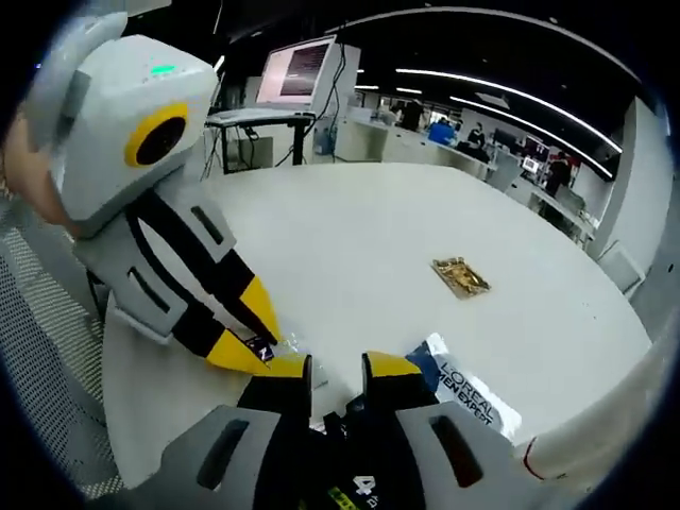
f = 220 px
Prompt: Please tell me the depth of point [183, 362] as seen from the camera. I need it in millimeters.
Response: About 120 mm from the camera.

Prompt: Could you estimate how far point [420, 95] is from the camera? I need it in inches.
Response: Maybe 160.5 in.

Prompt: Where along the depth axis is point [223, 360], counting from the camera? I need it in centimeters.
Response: Looks like 10.0 cm.

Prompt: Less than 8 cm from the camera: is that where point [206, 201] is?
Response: No.

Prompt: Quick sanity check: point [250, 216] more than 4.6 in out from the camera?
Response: Yes.

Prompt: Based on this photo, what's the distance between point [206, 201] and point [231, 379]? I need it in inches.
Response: approx 4.5 in

